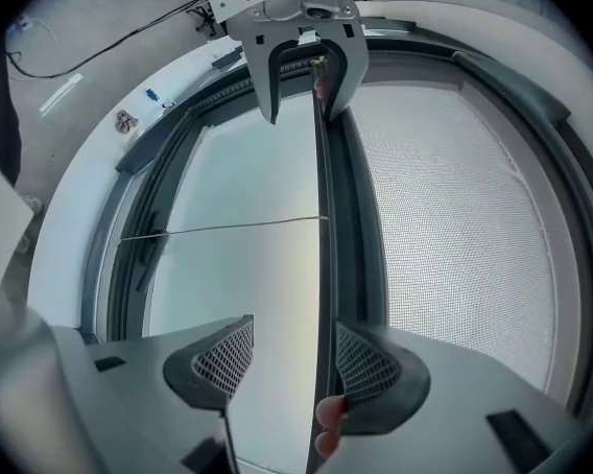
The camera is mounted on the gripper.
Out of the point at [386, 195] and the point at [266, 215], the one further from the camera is the point at [266, 215].
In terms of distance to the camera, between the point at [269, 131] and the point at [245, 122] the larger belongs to the point at [245, 122].
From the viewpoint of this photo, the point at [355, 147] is 13.0 cm away.
